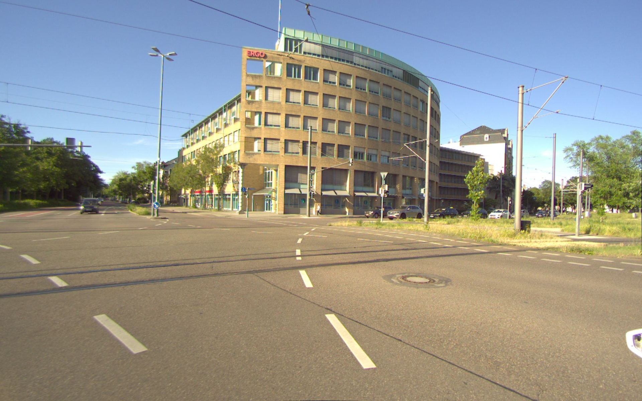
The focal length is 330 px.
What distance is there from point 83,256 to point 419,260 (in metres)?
8.12

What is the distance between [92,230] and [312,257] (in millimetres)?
11117

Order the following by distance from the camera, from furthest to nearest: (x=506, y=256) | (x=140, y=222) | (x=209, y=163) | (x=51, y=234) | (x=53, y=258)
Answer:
(x=209, y=163), (x=140, y=222), (x=51, y=234), (x=506, y=256), (x=53, y=258)

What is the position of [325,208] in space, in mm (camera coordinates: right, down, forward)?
(240, 773, 50059)

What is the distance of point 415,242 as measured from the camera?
1256cm

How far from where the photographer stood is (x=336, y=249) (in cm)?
1025

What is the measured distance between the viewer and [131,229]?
50.3 feet

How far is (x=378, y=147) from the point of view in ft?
177

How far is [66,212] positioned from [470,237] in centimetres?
3802

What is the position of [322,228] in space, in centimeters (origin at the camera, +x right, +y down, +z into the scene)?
(-8, 131, 1751)

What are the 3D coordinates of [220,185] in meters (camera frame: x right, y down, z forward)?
(-20.15, -3.33, 64.67)

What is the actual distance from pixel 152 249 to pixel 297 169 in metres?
39.6

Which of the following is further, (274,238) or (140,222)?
(140,222)

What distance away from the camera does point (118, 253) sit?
27.0 ft

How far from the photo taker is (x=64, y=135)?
1073 inches

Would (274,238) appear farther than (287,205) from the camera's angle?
No

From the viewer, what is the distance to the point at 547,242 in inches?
540

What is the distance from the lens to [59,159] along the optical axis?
68972mm

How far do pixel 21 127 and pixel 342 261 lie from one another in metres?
52.0

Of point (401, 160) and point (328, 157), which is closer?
point (328, 157)

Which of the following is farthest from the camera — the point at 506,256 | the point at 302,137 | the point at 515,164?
the point at 302,137

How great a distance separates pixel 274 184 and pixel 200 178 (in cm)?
1670

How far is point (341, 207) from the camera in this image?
168 ft
